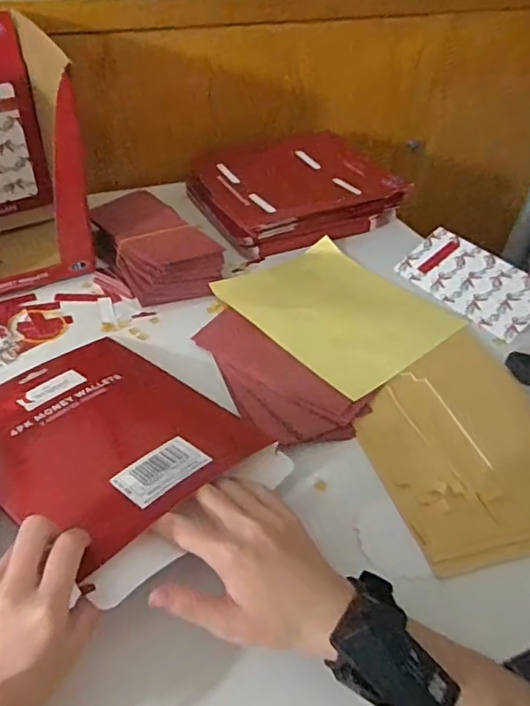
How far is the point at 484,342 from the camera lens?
66.7cm

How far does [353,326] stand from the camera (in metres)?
0.645

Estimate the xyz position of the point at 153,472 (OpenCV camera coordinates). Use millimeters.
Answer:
(-84, 88, 415)

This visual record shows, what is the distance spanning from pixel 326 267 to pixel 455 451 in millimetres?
296

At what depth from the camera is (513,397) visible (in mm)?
589

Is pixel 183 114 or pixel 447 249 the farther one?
pixel 183 114

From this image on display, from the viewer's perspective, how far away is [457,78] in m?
1.328

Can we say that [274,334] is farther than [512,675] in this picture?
Yes

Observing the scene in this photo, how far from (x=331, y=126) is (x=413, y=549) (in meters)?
0.747

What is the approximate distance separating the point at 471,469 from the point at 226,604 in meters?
0.269

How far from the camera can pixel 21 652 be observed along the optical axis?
0.952 ft

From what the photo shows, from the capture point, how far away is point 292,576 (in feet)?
1.195

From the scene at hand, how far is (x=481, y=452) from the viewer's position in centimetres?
53.8

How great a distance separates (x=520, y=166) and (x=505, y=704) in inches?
53.38

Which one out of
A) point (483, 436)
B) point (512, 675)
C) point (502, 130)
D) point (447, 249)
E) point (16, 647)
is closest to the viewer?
point (16, 647)

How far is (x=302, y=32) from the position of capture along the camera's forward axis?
0.841 metres

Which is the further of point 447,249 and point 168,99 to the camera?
point 168,99

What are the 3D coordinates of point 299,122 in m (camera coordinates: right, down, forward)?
(0.055, -0.389, 0.936)

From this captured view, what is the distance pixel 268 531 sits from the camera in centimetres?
37.7

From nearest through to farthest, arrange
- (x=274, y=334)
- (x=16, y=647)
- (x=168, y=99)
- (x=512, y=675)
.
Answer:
(x=16, y=647) < (x=512, y=675) < (x=274, y=334) < (x=168, y=99)

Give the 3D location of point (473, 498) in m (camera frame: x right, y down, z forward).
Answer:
(0.174, 0.122, 0.497)

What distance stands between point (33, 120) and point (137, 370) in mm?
396

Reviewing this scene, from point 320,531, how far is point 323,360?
0.613 feet
